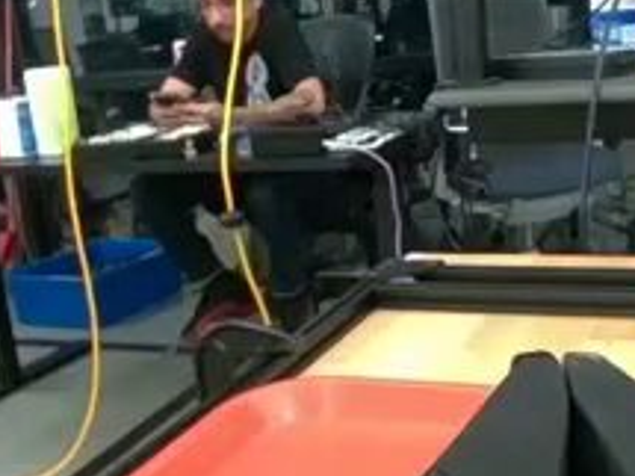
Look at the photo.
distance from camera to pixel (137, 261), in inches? 142.9
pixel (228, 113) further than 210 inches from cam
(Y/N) N.
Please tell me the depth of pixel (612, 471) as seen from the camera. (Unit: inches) 3.1
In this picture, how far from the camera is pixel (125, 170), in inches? 95.0
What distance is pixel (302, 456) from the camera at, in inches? 23.0
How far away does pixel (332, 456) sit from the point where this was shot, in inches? 22.8
